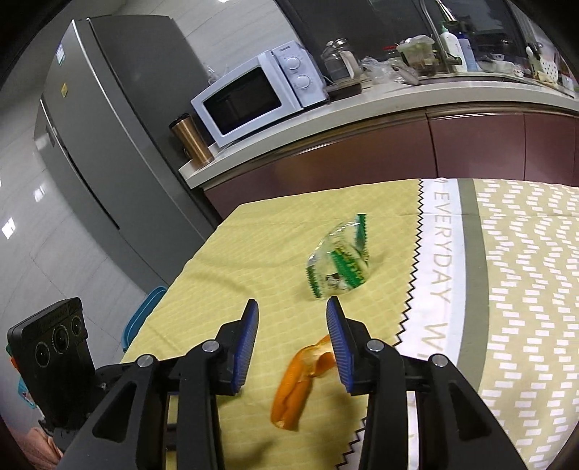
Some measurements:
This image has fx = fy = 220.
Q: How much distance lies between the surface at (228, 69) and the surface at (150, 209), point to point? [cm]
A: 71.3 centimetres
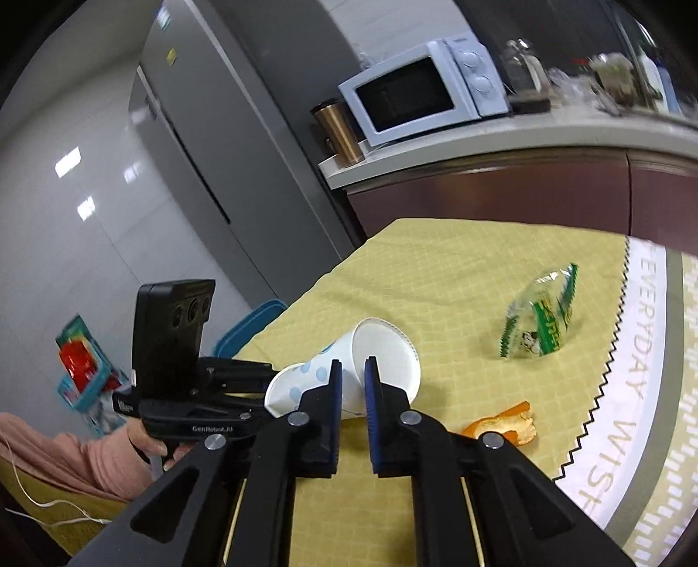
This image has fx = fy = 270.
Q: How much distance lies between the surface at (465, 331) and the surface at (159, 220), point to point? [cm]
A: 145.9 centimetres
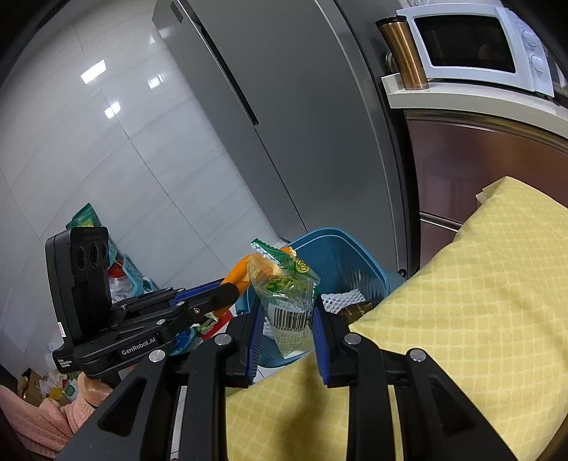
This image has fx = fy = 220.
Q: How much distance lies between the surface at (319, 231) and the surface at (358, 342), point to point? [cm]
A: 27.8 centimetres
